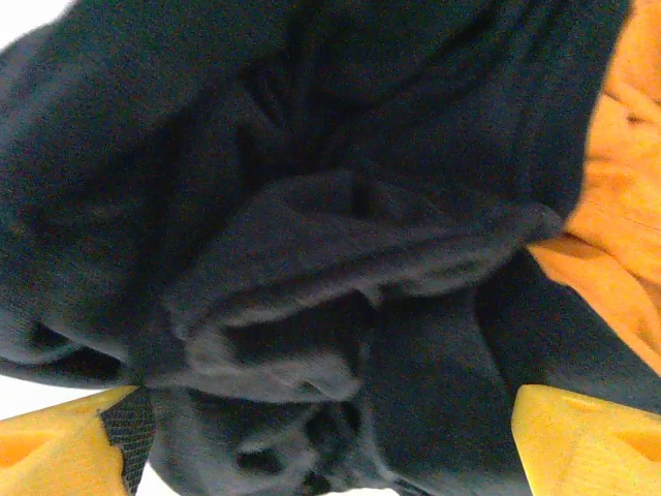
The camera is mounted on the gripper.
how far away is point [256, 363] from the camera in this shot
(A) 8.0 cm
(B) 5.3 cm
(A) 8.0 cm
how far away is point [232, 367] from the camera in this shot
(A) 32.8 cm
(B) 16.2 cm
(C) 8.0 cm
(C) 8.0 cm
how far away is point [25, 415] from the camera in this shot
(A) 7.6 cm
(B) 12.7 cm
(A) 7.6 cm
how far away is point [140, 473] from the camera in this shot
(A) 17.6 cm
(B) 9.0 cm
(B) 9.0 cm
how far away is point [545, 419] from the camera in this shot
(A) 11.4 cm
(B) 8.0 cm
(B) 8.0 cm
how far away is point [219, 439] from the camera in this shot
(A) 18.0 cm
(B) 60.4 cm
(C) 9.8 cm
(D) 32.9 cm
(C) 9.8 cm
